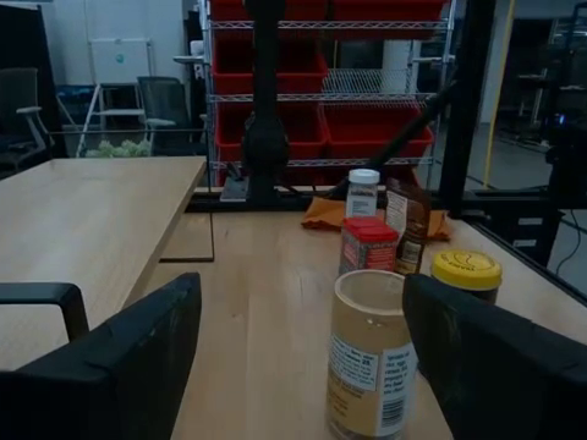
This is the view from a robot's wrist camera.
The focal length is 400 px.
How far away from the viewer does the surface at (569, 69) sit (metres)? Answer: 4.90 m.
Given 1 m, is the surface at (250, 268) nearer the camera than that? Answer: Yes.
Find which of the surface at (317, 62) and the surface at (204, 355) lies farther from the camera. Answer: The surface at (317, 62).
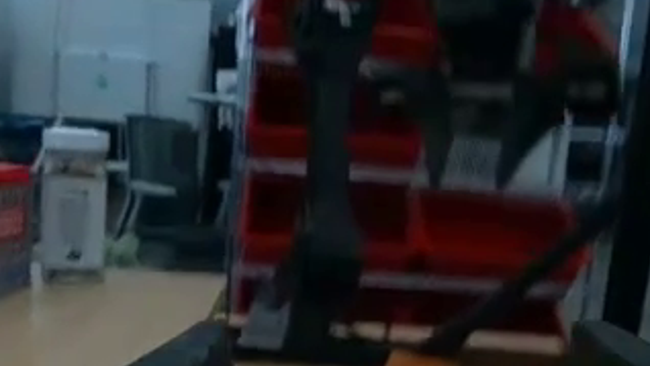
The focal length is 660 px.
How far away from the viewer does the surface at (154, 252) sit (metres)? Answer: 3.24 m.
Given 2.5 m, is the surface at (74, 31) nearer the camera than that? Answer: No.
Find which of the surface at (368, 291) and the surface at (512, 88) lies farther from the camera. Answer: The surface at (368, 291).
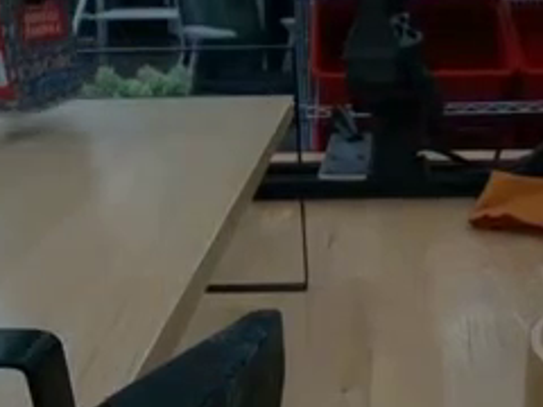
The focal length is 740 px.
How far away from the viewer does the surface at (378, 229) sit (metres)? Answer: 0.67 m.
Given 0.3 m, is the surface at (281, 186) nearer the camera than that? Answer: No.
Find which of the surface at (453, 249) and the surface at (7, 168) lies farther from the camera. Answer: The surface at (453, 249).
